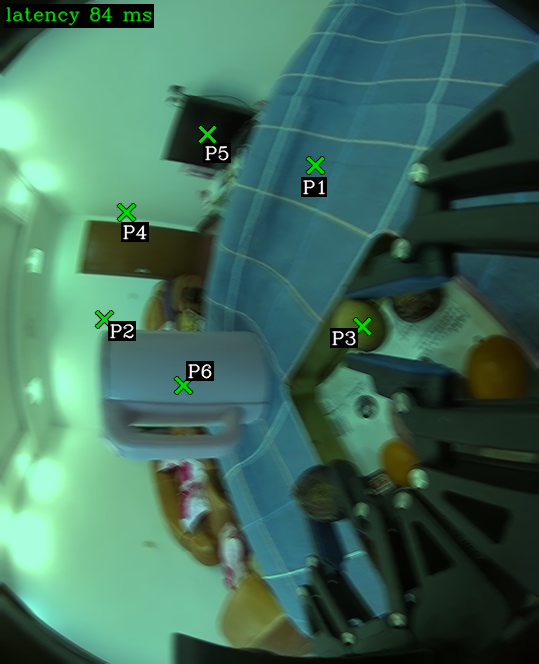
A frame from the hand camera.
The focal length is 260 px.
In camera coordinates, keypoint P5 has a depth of 1240 millimeters.
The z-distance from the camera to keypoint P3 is 110 millimeters.
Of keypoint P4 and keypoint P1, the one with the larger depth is keypoint P4.
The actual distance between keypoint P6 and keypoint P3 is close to 228 millimeters.
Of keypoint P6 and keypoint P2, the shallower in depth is keypoint P6.
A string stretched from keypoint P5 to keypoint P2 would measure 3320 millimeters.
